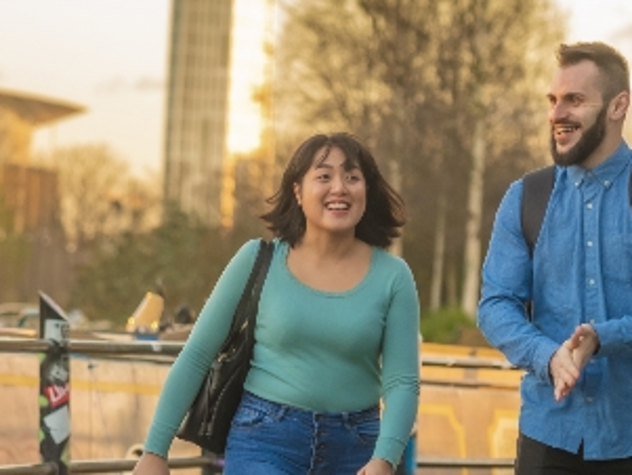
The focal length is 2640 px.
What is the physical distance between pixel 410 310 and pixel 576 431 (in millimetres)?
571

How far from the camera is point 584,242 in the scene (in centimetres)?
659

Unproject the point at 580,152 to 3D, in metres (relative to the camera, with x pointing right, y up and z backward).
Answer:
(0.65, 0.21, -6.54)

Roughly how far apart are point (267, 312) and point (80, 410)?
15235 millimetres

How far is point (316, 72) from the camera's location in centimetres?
5451

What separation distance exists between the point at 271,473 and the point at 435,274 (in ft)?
174

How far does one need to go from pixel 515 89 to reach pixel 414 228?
3.81m

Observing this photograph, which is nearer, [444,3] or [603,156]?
[603,156]

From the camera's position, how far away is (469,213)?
55.5 metres

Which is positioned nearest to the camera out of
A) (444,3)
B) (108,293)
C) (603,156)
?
(603,156)

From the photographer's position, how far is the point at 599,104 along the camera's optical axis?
6521mm

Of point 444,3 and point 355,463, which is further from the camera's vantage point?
point 444,3

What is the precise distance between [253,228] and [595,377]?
178ft

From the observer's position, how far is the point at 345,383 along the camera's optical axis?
6.71m

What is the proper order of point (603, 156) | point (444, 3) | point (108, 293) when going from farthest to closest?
point (108, 293), point (444, 3), point (603, 156)

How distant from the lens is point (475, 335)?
34.9 metres

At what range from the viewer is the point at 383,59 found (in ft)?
173

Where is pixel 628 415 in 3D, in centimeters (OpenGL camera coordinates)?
(76, -43, -652)

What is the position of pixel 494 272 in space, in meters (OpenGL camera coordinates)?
(0.45, -0.09, -6.70)

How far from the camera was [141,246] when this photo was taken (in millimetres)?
70846

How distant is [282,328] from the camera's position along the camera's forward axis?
670cm

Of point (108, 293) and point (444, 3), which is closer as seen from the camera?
point (444, 3)

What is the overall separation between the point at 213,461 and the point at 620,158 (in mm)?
4714
